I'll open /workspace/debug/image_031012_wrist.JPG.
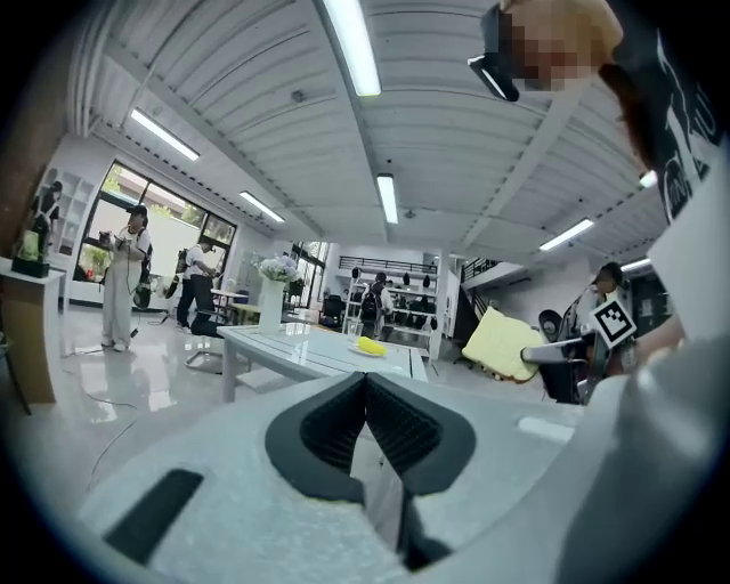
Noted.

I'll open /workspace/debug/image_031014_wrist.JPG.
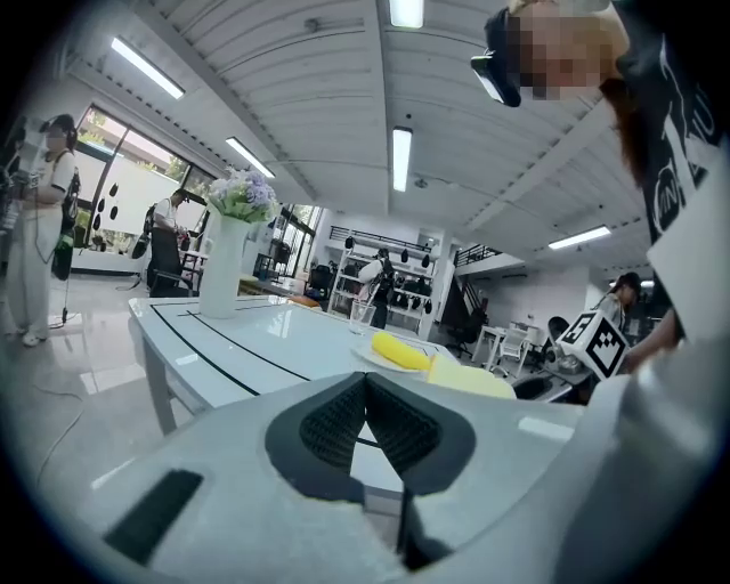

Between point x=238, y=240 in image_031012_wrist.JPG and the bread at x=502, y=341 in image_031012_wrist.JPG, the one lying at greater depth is point x=238, y=240 in image_031012_wrist.JPG.
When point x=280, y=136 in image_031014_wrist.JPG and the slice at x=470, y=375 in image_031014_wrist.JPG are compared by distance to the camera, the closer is the slice at x=470, y=375 in image_031014_wrist.JPG.
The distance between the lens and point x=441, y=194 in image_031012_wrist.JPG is 249 cm.
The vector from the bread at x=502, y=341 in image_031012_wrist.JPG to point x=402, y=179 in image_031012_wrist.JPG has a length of 276 cm.
